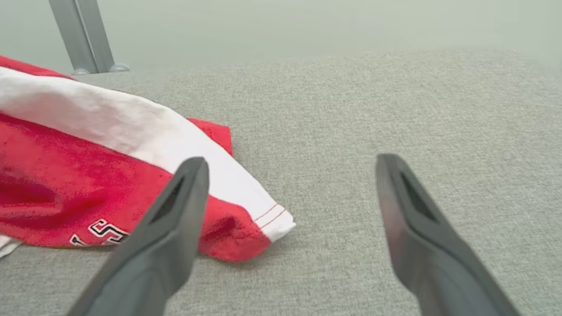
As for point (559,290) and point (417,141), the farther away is point (417,141).
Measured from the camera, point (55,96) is 21 centimetres away.
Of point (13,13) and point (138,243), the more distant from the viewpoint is point (13,13).
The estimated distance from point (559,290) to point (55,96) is 27 centimetres.
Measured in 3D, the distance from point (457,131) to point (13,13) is 71 centimetres.
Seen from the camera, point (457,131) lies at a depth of 31 centimetres.
